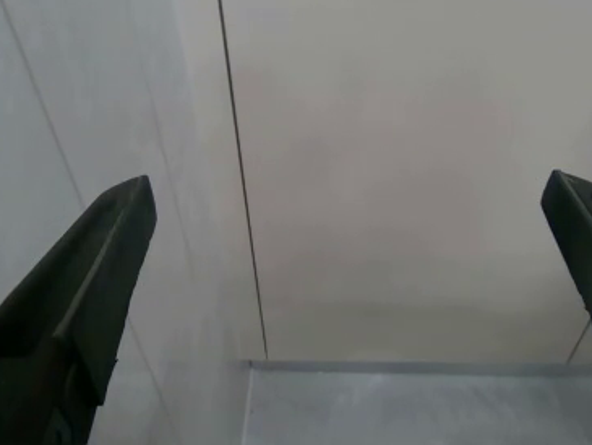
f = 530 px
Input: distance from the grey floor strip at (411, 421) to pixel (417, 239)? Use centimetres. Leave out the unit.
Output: 27.9
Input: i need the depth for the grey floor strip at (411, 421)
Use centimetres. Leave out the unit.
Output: 68.4
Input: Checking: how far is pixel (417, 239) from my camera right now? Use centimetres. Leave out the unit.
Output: 54.8
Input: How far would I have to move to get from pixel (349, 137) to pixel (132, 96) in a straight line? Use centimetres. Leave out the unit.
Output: 21.6
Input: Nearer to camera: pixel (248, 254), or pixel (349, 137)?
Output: pixel (349, 137)
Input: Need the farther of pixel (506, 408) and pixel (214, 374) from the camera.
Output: pixel (506, 408)
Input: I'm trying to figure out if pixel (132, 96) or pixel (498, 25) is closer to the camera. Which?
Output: pixel (132, 96)
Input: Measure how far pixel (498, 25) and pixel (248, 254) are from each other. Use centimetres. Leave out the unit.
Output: 33.0
